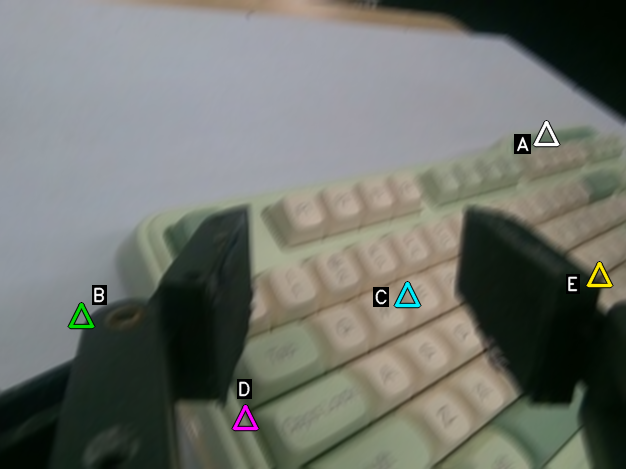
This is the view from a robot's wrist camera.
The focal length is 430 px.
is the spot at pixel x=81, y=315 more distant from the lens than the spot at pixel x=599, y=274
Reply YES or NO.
NO.
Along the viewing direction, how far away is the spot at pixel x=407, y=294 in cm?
15.5 centimetres.
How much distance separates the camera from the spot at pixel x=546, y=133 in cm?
30.5 centimetres.
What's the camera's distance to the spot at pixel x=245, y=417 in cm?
11.4 centimetres.
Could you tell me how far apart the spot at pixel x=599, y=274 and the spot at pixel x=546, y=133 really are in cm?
13.7 centimetres.
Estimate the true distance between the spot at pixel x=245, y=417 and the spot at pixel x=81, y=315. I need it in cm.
7.2 centimetres.
